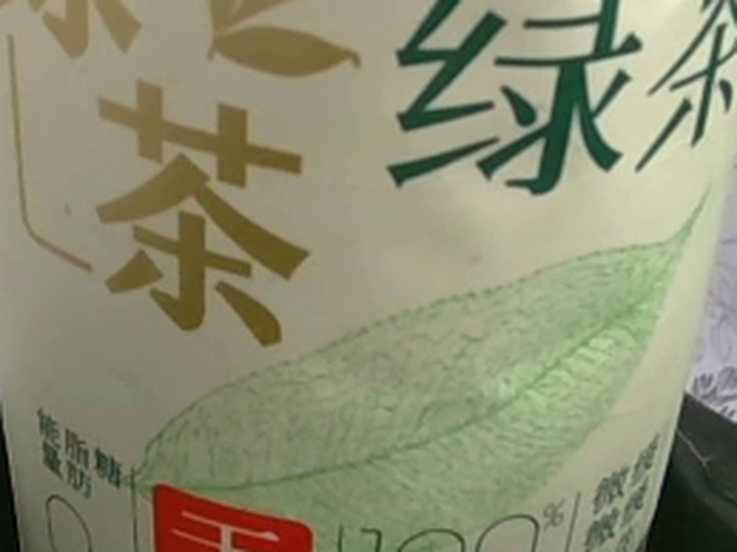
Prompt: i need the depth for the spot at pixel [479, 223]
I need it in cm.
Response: 6.3

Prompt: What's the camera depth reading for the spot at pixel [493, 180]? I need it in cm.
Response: 6.3

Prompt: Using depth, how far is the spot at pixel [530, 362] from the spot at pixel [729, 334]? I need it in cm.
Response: 50.8

